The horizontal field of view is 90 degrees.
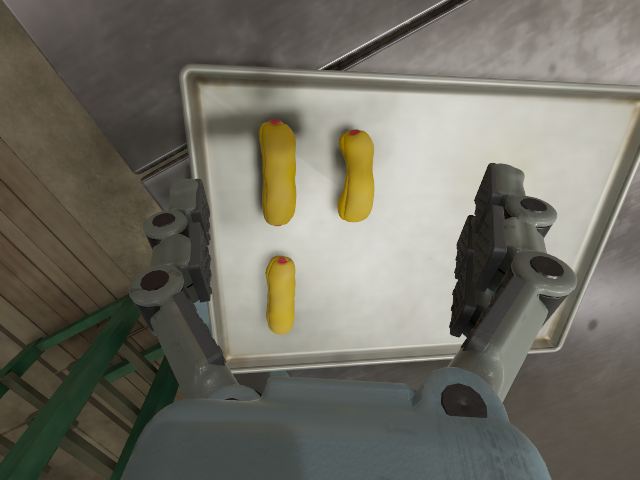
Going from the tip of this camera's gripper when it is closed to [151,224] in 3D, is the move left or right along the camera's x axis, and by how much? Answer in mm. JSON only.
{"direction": "left", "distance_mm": 68}

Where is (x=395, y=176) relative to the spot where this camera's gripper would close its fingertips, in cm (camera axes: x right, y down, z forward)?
(6.0, -4.0, 14.2)

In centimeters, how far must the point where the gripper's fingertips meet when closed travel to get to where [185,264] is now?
7.1

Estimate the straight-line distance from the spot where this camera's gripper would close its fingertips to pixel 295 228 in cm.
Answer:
15.3

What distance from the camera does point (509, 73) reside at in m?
0.266

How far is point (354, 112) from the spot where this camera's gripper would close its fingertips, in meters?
0.146

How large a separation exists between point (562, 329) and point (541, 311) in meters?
0.386

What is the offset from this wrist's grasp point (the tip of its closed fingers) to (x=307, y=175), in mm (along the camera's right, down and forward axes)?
(-19, -38, 132)

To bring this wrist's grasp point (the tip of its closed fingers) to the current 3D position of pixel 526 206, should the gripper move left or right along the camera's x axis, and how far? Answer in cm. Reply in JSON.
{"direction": "right", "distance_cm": 5.9}

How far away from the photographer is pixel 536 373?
42.1 centimetres

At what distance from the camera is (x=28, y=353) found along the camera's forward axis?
46.11 inches

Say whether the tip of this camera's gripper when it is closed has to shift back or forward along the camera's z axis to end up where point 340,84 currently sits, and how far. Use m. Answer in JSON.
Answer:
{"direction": "forward", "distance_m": 0.104}

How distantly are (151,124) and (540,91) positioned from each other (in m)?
0.317

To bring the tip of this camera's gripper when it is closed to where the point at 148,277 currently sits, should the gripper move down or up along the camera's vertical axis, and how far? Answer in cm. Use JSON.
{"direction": "down", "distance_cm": 2.8}

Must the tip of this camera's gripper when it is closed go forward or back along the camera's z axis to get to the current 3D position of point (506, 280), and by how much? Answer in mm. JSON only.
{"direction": "back", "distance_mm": 56}

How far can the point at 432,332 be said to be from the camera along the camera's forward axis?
36.6cm

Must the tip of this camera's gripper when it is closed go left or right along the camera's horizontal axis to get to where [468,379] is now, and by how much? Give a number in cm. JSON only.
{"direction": "right", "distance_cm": 2.0}

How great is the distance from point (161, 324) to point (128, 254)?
125.3 centimetres

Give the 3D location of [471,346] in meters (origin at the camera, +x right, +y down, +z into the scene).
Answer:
(0.033, 0.023, 0.069)

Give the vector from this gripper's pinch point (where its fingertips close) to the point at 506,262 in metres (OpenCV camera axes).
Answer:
(0.046, 0.024, -0.052)
